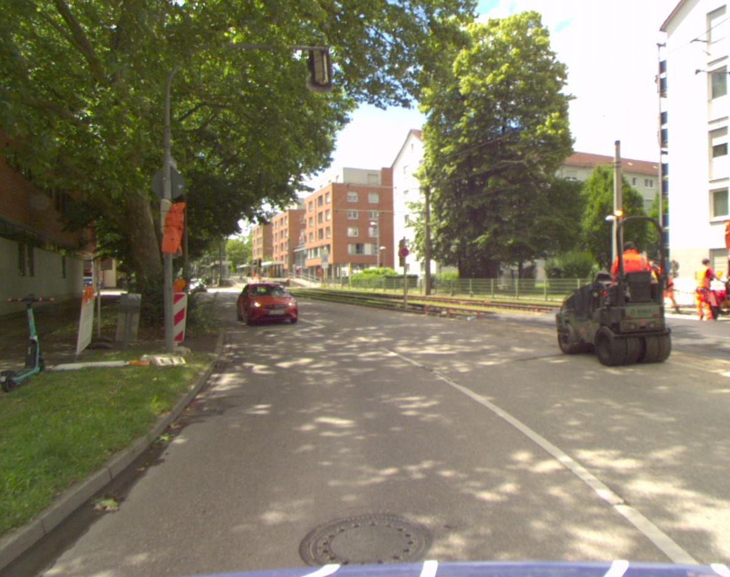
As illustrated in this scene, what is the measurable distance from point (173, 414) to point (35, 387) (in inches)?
84.4

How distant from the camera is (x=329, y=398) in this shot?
320 inches

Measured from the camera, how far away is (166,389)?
8.32 meters

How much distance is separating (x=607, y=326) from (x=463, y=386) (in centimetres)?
246

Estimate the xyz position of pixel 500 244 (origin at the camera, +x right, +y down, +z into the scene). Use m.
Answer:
(8.70, -2.72, 33.97)

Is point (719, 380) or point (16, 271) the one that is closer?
point (719, 380)

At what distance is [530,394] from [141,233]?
12.4 meters

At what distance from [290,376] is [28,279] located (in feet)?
80.5

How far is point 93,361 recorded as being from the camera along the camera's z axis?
1103 centimetres

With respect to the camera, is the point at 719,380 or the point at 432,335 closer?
the point at 719,380

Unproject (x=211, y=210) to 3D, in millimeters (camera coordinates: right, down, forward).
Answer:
(-7733, -4140, 30985)

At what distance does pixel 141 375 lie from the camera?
9.32m

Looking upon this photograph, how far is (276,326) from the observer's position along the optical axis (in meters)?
20.2

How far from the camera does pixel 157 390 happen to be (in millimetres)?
8320

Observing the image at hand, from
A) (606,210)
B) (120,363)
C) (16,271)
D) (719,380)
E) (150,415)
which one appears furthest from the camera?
(606,210)

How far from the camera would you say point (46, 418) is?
6.57 meters

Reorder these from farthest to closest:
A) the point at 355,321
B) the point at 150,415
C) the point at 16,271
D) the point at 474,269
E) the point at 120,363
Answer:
the point at 474,269 > the point at 16,271 > the point at 355,321 > the point at 120,363 > the point at 150,415

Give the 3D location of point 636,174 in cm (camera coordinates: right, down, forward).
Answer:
(3566, -1469, 6871)

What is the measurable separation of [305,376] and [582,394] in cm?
472

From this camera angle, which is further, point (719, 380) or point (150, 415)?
point (719, 380)

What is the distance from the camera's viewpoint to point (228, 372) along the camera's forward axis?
10.9 meters

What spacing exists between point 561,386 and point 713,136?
74.4 feet

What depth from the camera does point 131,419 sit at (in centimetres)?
668
